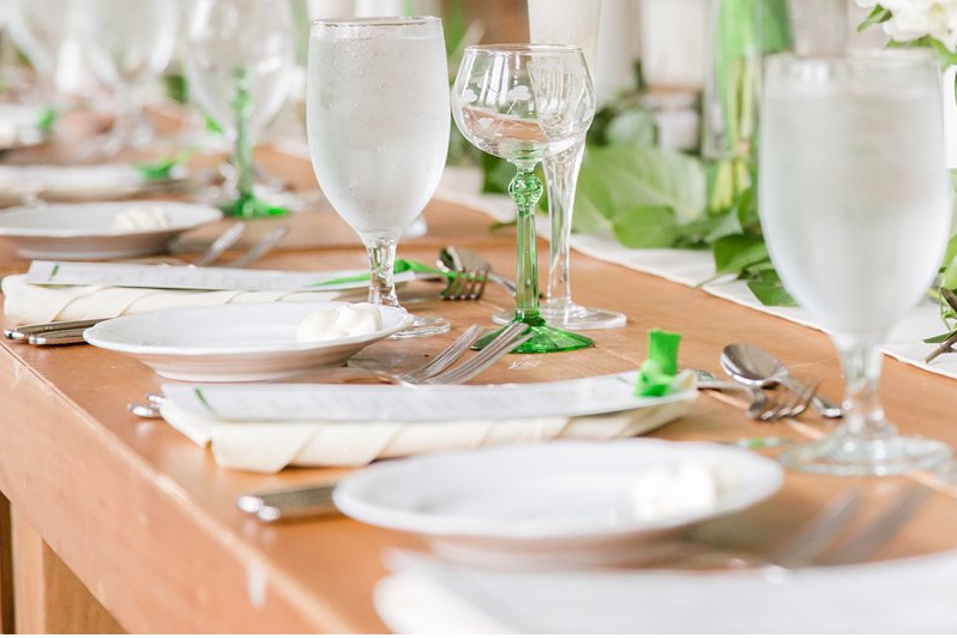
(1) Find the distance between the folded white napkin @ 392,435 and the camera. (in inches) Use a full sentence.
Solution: From where the picture was taken, the folded white napkin @ 392,435 is about 50.5in away.
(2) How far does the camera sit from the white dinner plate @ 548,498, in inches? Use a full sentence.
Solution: The estimated depth of the white dinner plate @ 548,498 from the camera is 47.0in.
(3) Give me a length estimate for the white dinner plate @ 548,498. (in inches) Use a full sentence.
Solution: Tip to tip, the white dinner plate @ 548,498 measures about 6.8in.
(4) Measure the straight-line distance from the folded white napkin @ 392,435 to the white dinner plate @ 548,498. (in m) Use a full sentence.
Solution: A string stretched from the folded white napkin @ 392,435 to the white dinner plate @ 548,498 would measure 0.119m.
